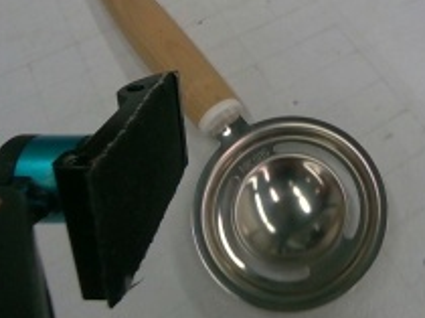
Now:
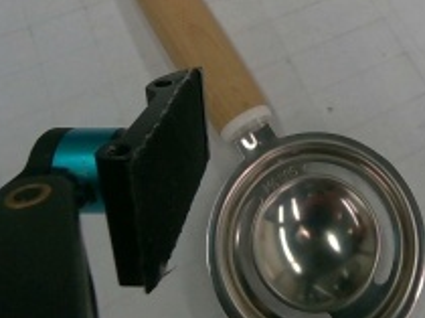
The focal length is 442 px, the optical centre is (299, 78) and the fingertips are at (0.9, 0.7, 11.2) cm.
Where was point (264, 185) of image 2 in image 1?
[240, 166]
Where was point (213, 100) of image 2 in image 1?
[189, 98]
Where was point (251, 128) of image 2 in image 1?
[226, 119]
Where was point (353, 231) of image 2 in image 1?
[319, 191]
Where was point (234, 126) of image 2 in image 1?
[209, 116]
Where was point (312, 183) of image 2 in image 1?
[283, 159]
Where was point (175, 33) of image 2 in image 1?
[154, 49]
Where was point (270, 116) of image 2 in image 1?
[241, 108]
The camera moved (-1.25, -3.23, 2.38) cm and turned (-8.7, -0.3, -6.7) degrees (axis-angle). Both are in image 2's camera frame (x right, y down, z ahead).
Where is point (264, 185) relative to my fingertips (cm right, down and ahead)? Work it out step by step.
In image 1: (240, 166)
Lens distortion: small
Corrected for the turn = (240, 166) rotated by (8.7, 0.3, 6.7) degrees = (238, 91)
Disparity in y = 91 - 185 = -94 px
Pixels from centre = 91 - 78 = 13 px
Depth = (focal length * move down - pixels from centre * move ahead) / disparity = (442 * (-3.23) - 13 * 2.38) / (-94) = (-1427.66 - 30.94) / (-94) = -1458.6 / (-94) = 15.5 cm
Right of the camera = (x - centre x) * depth / focal length = (264 - 299) * 15.5 / 442 = -1.2 cm
Down from the camera = (y - centre y) * depth / focal length = (185 - 78) * 15.5 / 442 = 3.8 cm
From the fingertips = (right, down, depth) - fingertips = (-1.2, 3.8, 15.5) - (0.9, 0.7, 11.2) = (-2.1, 3.1, 4.3) cm
Between the fingers? no
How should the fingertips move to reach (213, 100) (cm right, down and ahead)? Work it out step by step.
In image 1: (189, 98)
Lens distortion: small
Corrected for the turn = (189, 98) rotated by (8.7, 0.3, 6.7) degrees = (193, 18)
Disparity in y = 18 - 100 = -82 px
Pixels from centre = 18 - 78 = -60 px
Depth = (focal length * move down - pixels from centre * move ahead) / disparity = (442 * (-3.23) - (-60) * 2.38) / (-82) = (-1427.66 - (-142.8)) / (-82) = -1284.86 / (-82) = 15.7 cm
Right of the camera = (x - centre x) * depth / focal length = (213 - 299) * 15.7 / 442 = -3.1 cm
Down from the camera = (y - centre y) * depth / focal length = (100 - 78) * 15.7 / 442 = 0.8 cm
From the fingertips = (right, down, depth) - fingertips = (-3.1, 0.8, 15.7) - (0.9, 0.7, 11.2) = (-4.0, 0.1, 4.5) cm
Between the fingers? no
